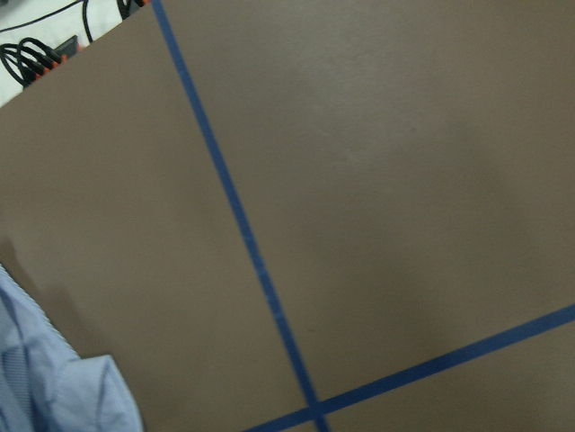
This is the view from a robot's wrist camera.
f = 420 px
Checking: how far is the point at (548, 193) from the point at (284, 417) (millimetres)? ~259 mm
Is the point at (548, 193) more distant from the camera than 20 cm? Yes
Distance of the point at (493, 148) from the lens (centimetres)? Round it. ~30 cm
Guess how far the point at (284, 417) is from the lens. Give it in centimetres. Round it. ~33 cm
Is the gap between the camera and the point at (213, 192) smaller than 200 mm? No
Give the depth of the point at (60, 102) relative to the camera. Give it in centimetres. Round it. ~42 cm
